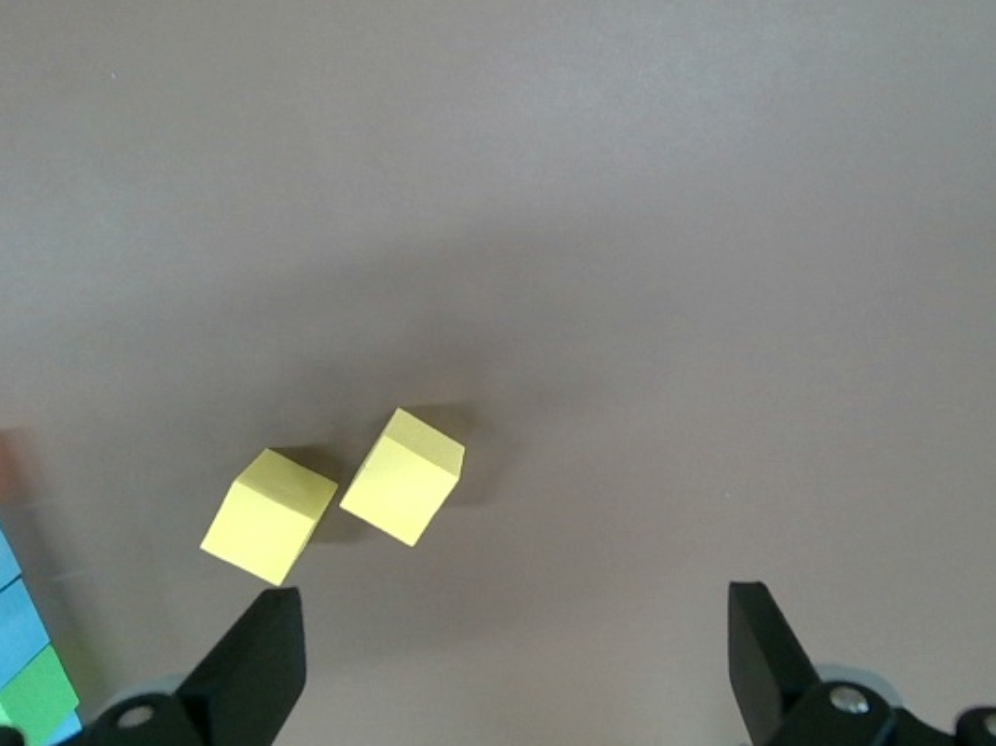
With a horizontal ruler's zero at the left edge of the photo, which has the larger reading, the light blue block at (6, 635) or the yellow cube at (275, 504)?
Answer:
the yellow cube
Counting the yellow cube at (275, 504) and the light blue block at (6, 635), how many lie further left in the image than the light blue block at (6, 635): none or one?
Answer:
none
